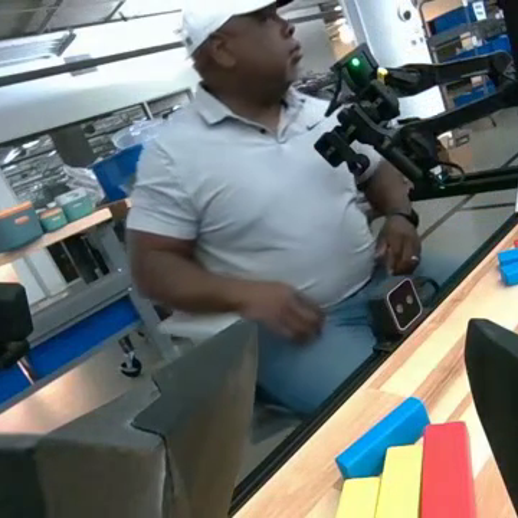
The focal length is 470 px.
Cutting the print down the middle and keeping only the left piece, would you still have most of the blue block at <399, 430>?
No.
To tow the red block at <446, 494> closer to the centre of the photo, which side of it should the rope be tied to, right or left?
Left.
